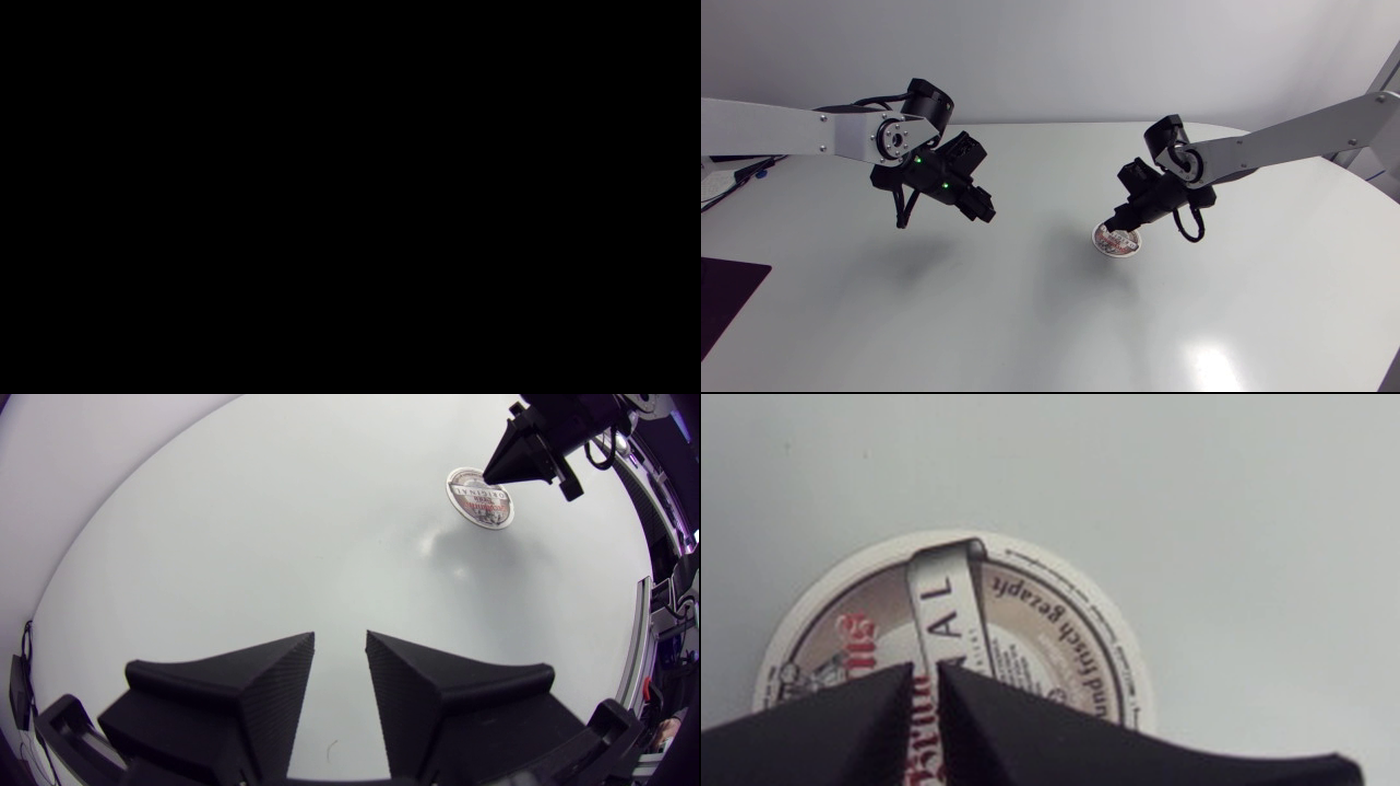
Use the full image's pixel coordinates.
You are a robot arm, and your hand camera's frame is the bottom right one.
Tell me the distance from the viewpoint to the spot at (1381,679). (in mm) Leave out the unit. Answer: 157
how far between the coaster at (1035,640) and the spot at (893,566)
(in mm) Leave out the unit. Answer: 41
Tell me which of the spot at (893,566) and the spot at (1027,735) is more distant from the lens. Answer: spot at (893,566)
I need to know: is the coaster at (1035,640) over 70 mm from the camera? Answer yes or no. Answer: yes
